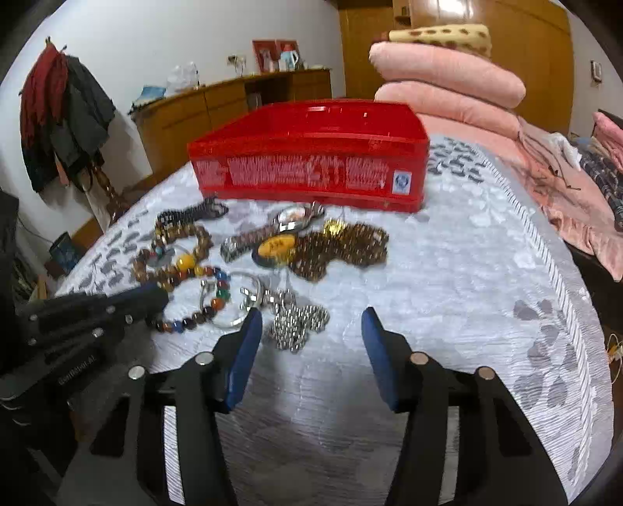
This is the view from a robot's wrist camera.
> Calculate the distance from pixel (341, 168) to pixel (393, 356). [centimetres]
15.6 centimetres
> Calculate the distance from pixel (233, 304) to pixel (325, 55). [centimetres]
389.5 centimetres
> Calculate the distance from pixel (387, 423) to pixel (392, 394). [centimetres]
4.2 centimetres
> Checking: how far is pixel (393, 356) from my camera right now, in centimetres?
7.6 centimetres
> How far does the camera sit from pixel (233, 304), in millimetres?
145 millimetres
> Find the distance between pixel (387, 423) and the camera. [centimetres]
8.5 centimetres
